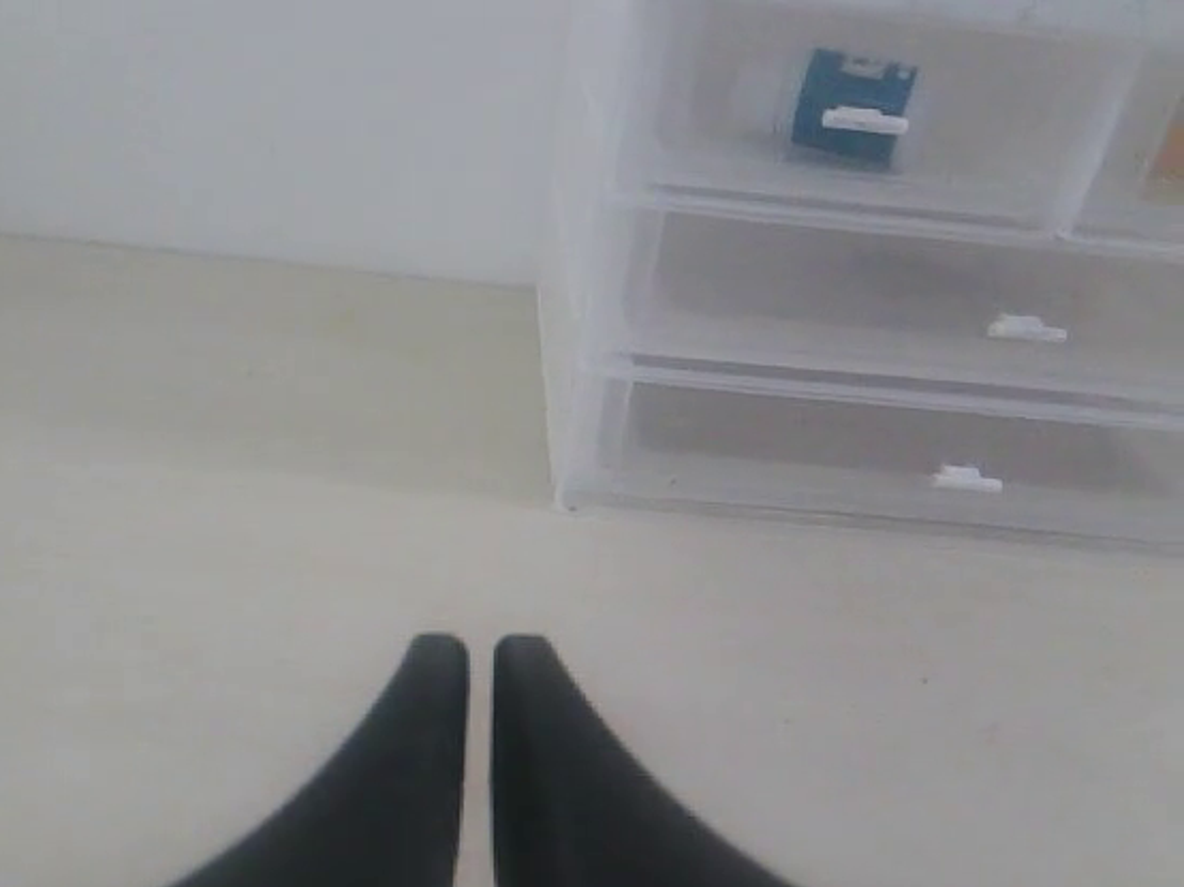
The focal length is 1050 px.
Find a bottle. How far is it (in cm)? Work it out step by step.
Position in the image: (849, 95)
Edge pixels: (798, 97), (907, 121)
Apparent size = sqrt((907 - 798)^2 + (121 - 97)^2) = 112 px
True size ≈ 4.1 cm
Distance from the camera = focal length * true size / apparent size = 1050 * 4.1 / 112 = 38.4 cm
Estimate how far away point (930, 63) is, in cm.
38.5
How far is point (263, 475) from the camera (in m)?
0.472
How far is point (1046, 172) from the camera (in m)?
0.403
